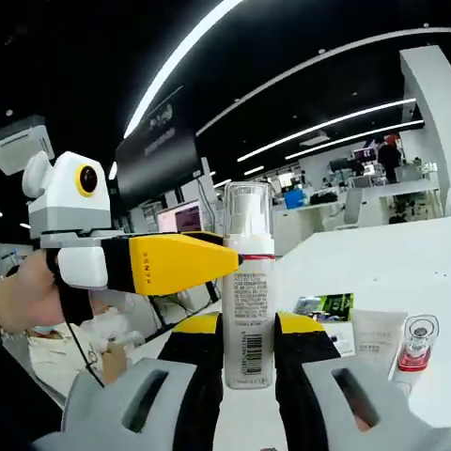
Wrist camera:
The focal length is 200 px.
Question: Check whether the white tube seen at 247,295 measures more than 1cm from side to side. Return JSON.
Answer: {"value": true}

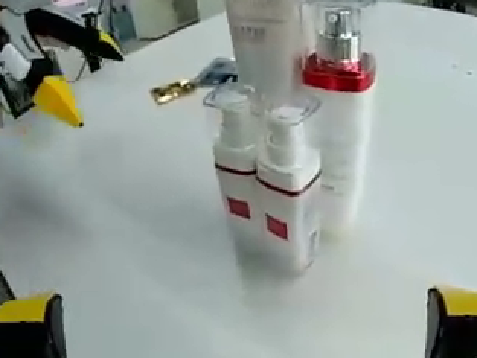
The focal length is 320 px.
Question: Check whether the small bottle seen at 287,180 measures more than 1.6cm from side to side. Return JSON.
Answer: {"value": true}

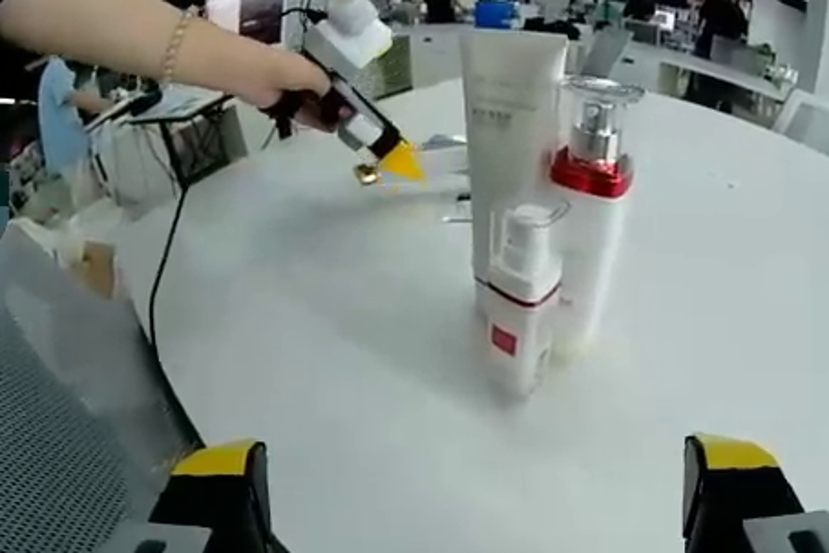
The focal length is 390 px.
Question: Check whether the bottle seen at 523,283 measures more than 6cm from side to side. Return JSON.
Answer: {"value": false}

